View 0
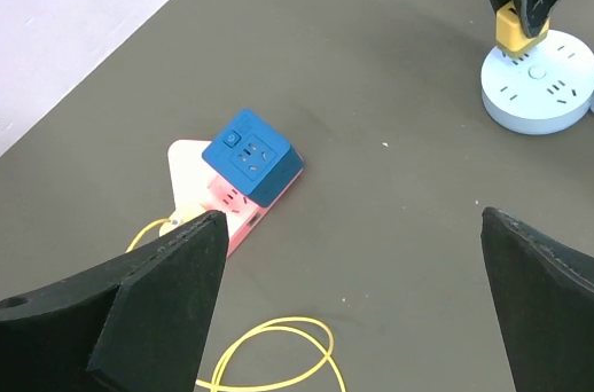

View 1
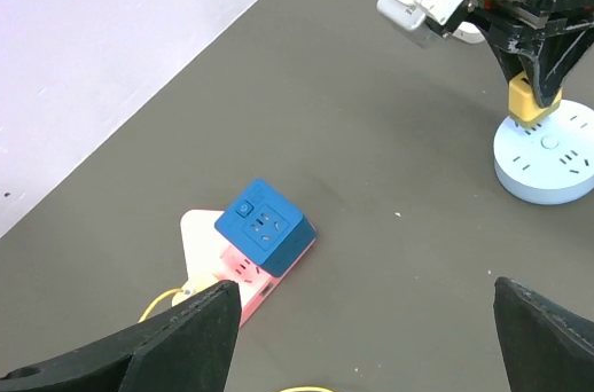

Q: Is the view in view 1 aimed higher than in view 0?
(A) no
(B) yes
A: B
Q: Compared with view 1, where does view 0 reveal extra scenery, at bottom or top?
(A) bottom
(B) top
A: A
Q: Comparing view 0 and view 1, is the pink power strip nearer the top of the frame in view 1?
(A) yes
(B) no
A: B
